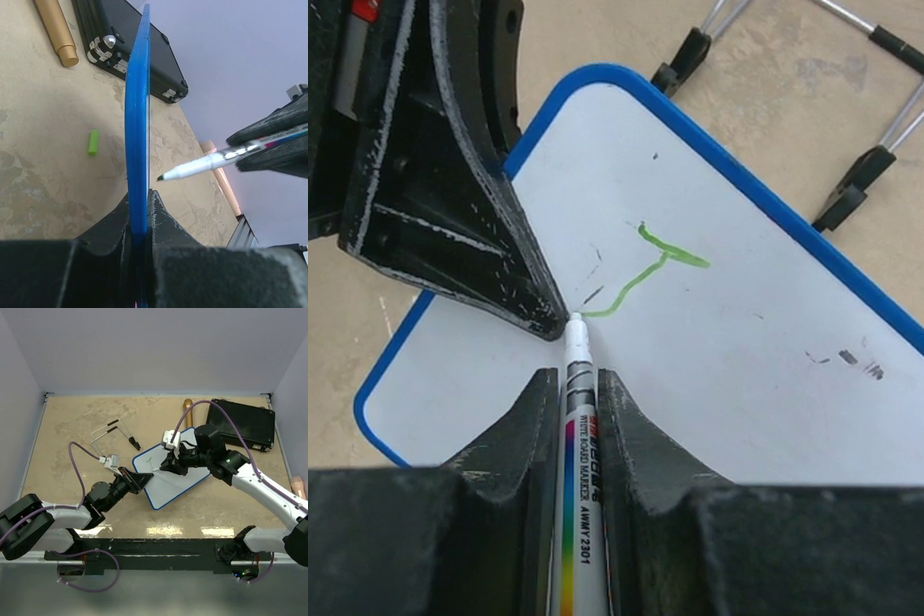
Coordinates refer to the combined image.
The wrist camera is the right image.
The actual distance between the green stroke seen at 651,263 and the white marker seen at 578,445 is close to 3.4 inches.
The actual distance between point 601,363 and point 723,74 is close to 11.9 inches.
The actual distance between point 538,80 and point 818,202 is close to 8.9 inches.
The actual distance between point 692,462 and point 605,215 is close to 4.5 inches.
